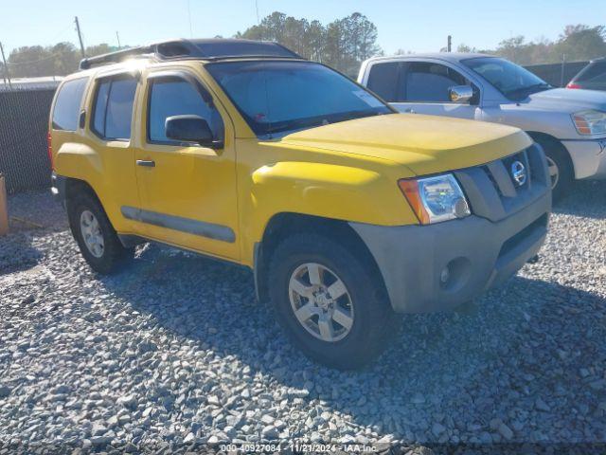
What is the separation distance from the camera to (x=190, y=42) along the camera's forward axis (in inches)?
169

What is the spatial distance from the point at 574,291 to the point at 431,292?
6.14ft

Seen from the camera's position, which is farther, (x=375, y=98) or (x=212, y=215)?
(x=375, y=98)

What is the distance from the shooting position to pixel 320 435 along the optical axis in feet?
8.82

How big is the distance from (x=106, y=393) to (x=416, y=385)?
183cm

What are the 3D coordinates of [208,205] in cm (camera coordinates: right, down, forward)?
(-66, -16, 372)

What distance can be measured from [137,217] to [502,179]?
2.86m

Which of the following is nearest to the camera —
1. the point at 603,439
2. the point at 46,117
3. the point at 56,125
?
the point at 603,439

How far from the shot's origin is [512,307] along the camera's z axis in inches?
150

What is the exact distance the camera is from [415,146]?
9.77 ft

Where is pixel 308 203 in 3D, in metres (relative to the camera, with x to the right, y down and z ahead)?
(0.03, -0.14, 2.98)

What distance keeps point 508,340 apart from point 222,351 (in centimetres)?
187

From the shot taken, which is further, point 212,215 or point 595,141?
point 595,141

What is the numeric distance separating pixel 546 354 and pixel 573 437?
0.71 metres

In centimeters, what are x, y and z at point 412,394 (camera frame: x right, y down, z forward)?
(61, 93, 296)

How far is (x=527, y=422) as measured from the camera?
8.78ft

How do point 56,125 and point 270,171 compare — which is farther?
point 56,125

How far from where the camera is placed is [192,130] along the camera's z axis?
3428mm

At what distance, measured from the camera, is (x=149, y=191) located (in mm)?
4191

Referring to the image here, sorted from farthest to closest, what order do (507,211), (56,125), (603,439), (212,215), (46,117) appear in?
(46,117) > (56,125) > (212,215) > (507,211) > (603,439)

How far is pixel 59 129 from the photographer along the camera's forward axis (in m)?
5.35

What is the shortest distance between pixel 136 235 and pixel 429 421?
9.59 ft

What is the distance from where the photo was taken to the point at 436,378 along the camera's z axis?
308 centimetres
